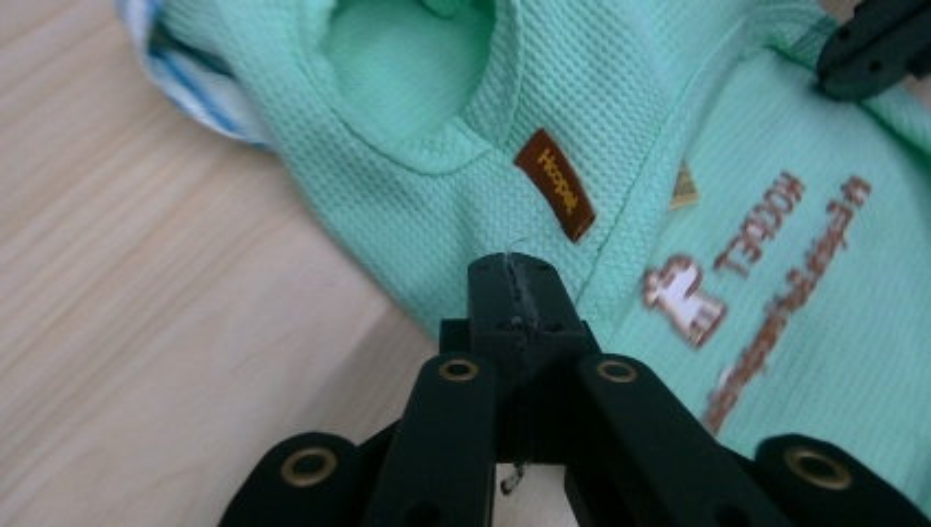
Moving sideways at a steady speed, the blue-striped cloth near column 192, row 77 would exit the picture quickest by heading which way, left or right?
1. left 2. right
1
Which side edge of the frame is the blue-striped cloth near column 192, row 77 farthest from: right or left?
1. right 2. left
1
